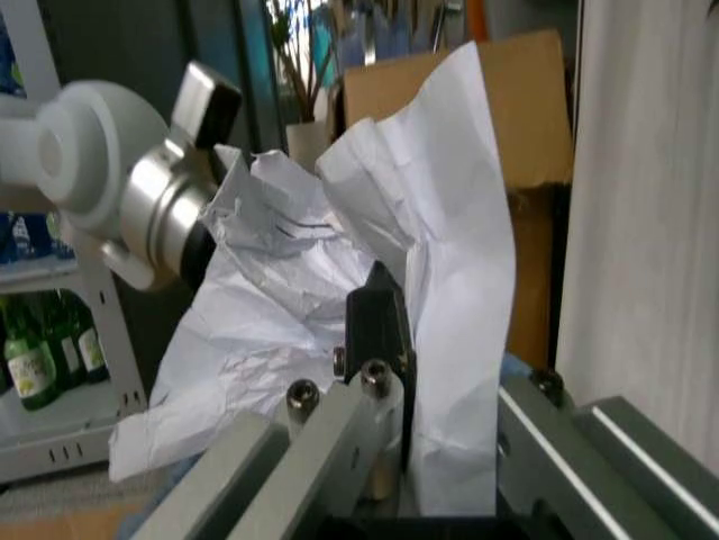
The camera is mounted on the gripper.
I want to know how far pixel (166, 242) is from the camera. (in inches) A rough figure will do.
Estimated at 11 inches.
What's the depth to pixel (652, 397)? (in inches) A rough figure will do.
The camera is 17 inches from pixel (652, 397).
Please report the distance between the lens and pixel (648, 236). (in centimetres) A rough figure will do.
Approximately 41 centimetres.
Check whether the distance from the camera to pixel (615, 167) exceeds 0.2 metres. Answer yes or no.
yes
